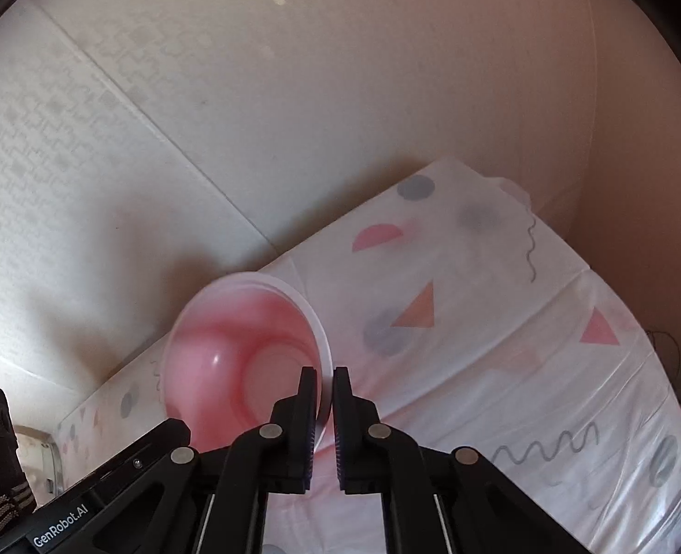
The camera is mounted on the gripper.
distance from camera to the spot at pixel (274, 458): 6.6 cm
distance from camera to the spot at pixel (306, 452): 6.9 cm
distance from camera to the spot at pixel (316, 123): 21.8 cm
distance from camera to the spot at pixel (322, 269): 21.1 cm
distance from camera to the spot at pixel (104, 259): 19.9 cm
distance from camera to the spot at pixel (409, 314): 16.5 cm
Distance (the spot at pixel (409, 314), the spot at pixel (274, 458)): 11.9 cm
